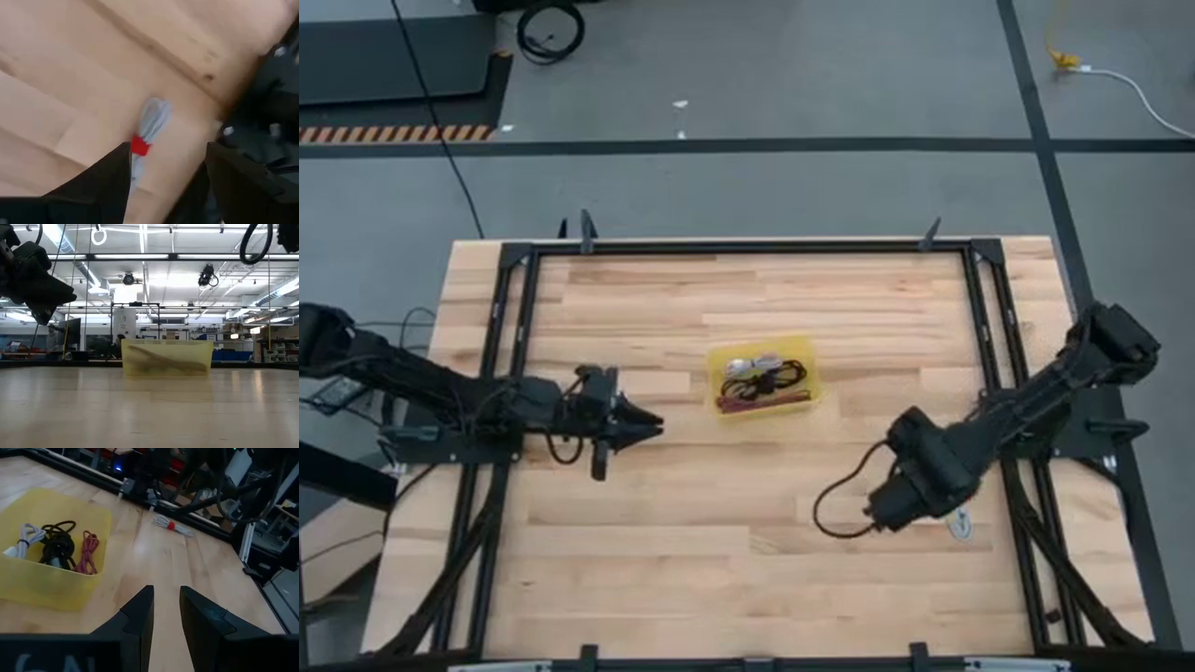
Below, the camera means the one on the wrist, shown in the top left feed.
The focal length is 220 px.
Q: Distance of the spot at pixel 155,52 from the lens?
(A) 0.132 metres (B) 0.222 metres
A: (B)
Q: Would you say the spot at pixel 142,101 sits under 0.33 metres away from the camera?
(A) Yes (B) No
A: (A)
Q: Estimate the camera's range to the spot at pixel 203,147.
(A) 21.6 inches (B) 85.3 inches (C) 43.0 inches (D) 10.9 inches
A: (D)
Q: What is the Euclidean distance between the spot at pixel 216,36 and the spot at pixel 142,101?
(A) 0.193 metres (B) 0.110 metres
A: (B)
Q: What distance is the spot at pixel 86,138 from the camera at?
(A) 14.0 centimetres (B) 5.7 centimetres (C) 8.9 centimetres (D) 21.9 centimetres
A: (D)
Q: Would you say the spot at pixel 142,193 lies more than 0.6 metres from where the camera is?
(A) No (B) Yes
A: (A)
